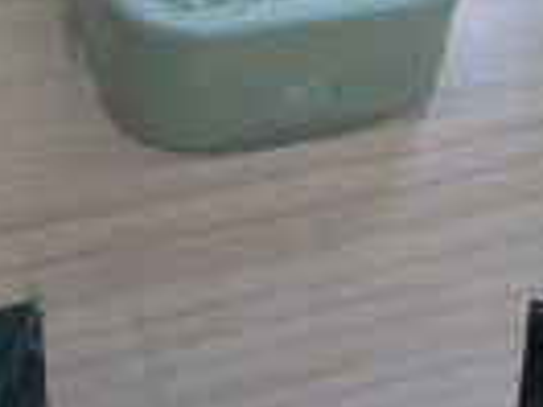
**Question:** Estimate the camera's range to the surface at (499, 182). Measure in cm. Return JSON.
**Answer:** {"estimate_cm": 22.0}

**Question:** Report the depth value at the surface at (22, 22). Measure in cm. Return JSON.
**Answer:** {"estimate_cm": 23.7}

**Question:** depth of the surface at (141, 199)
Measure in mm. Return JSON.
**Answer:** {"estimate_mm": 202}

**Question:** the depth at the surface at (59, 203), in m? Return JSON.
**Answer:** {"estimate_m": 0.198}

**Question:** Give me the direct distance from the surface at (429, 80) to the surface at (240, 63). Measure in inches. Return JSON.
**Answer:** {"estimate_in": 2.2}

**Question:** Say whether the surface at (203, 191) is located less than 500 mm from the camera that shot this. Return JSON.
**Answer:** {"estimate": true}

